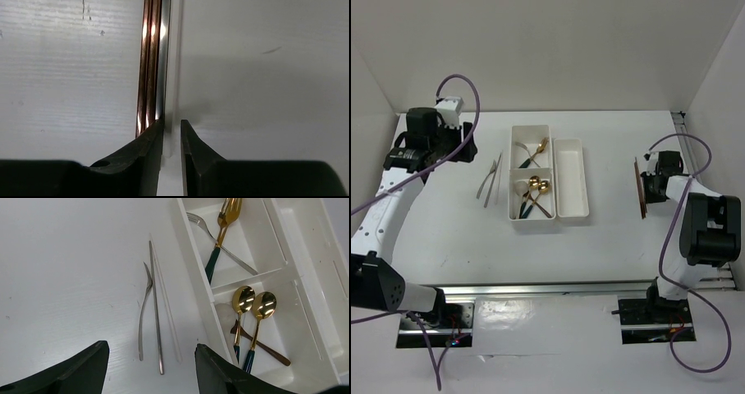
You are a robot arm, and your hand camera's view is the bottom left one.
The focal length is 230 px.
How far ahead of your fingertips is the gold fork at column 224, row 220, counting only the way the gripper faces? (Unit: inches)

12.6 in

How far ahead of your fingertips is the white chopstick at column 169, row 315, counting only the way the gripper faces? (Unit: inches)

7.1 in

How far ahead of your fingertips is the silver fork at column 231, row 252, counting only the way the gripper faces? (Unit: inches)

10.8 in

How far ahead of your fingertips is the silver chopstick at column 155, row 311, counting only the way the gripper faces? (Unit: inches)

7.2 in

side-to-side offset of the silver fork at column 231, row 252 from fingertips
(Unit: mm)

right: 131 mm

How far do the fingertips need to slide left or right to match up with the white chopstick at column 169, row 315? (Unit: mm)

right: 21 mm

